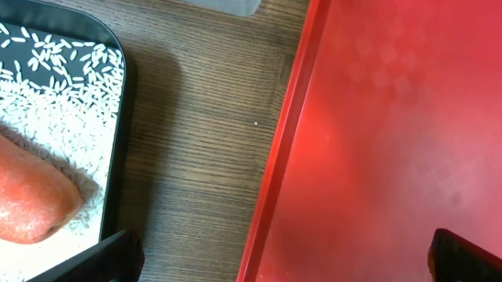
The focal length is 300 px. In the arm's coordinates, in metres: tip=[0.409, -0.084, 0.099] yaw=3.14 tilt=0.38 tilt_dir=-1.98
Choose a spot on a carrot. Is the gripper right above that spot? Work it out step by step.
Carrot: at (38, 198)
Going straight down, the gripper lands at: (262, 172)
Offset right in the image ≈ -0.115 m
Offset up in the image ≈ -0.003 m
Image right, in the arm's axes = (cos(yaw), sin(yaw)) = (cos(3.14), sin(3.14)) = (-1.000, 0.002)
Image up, in the arm's axes = (-sin(yaw), cos(yaw)) = (-0.002, -1.000)
Move = offset right × image right + offset up × image up = -0.115 × (-1.000, 0.002) + (-0.003) × (-0.002, -1.000) = (0.115, 0.003) m
Goal = tip + move = (0.409, -0.084) + (0.115, 0.003) = (0.524, -0.081) m
Length of the move = √(0.115² + 0.003²) = 0.115 m
Lined up (within 0.02 m)? 0.115 ≥ 0.02, so no
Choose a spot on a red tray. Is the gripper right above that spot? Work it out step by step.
Red tray: at (428, 141)
Going straight down, the gripper lands at: (262, 172)
Offset right in the image ≈ 0.121 m
Offset up in the image ≈ 0.019 m
Image right, in the arm's axes = (cos(yaw), sin(yaw)) = (cos(3.14), sin(3.14)) = (-1.000, 0.002)
Image up, in the arm's axes = (-sin(yaw), cos(yaw)) = (-0.002, -1.000)
Move = offset right × image right + offset up × image up = 0.121 × (-1.000, 0.002) + 0.019 × (-0.002, -1.000) = (-0.121, -0.019) m
Goal = tip + move = (0.409, -0.084) + (-0.121, -0.019) = (0.288, -0.103) m
Length of the move = √((-0.121)² + (-0.019)²) = 0.122 m
Lined up (within 0.02 m)? 0.122 ≥ 0.02, so no
